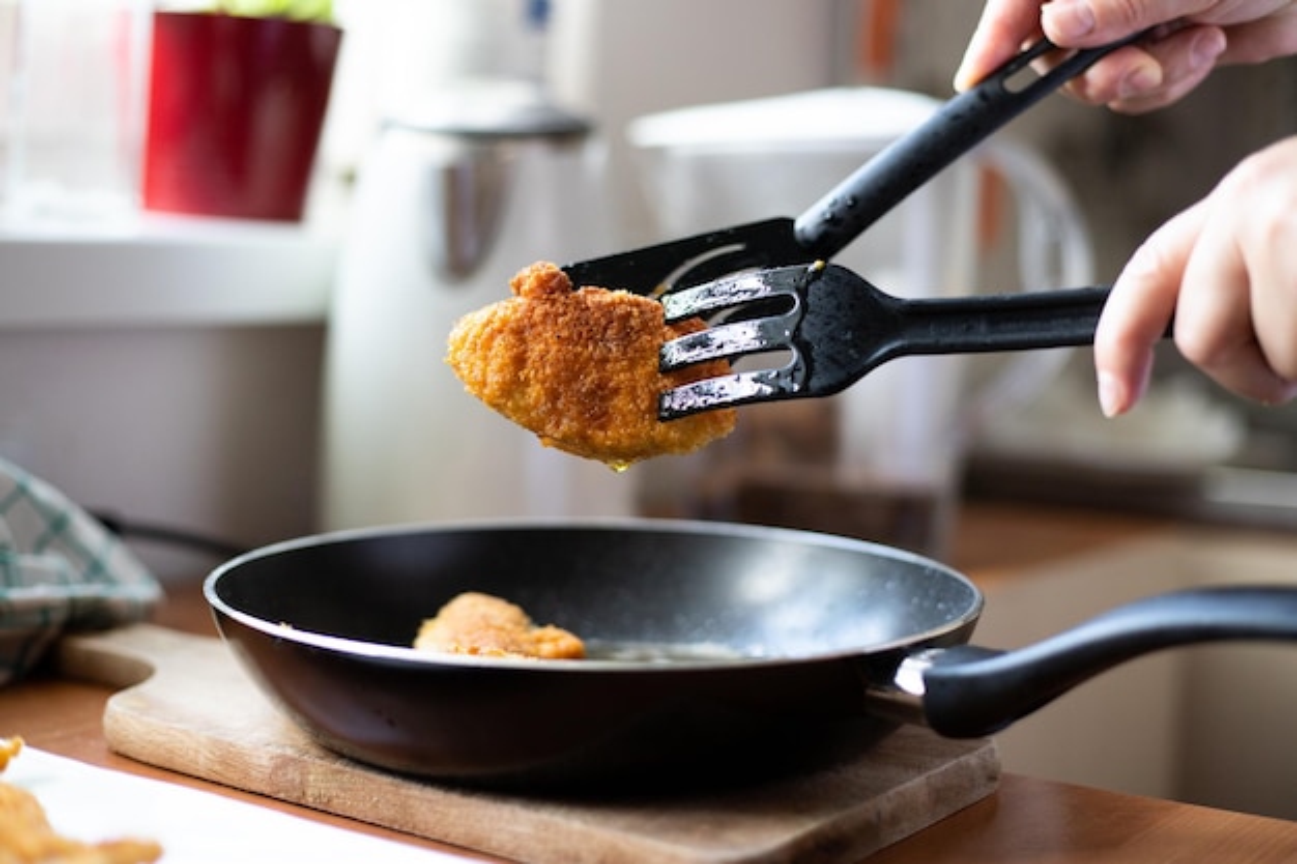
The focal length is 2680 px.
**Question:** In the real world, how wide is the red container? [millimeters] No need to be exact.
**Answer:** Approx. 115 millimetres.

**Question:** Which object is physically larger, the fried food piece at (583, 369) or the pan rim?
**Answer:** The pan rim.

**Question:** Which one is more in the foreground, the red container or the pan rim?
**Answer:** The pan rim.

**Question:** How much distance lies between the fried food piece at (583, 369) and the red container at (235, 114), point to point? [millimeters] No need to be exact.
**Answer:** Approx. 534 millimetres.

